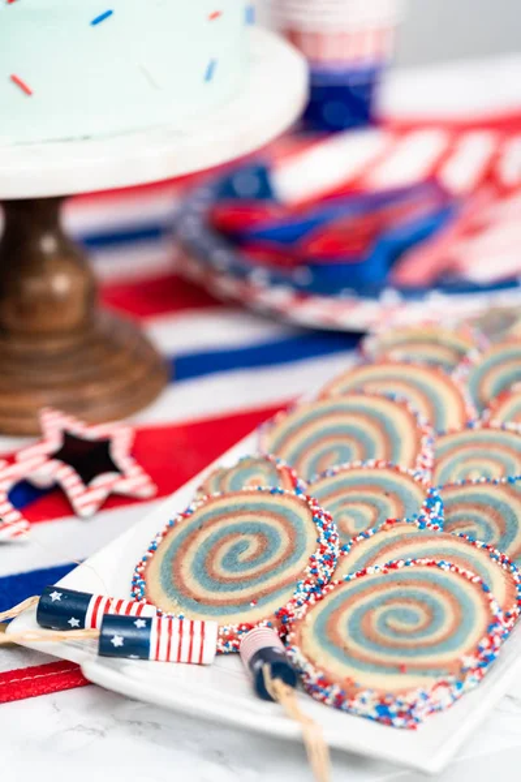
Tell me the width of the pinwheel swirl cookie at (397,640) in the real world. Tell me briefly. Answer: I'd estimate 6.0 cm.
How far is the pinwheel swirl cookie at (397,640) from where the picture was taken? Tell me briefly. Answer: It's roughly 45.3 cm from the lens.
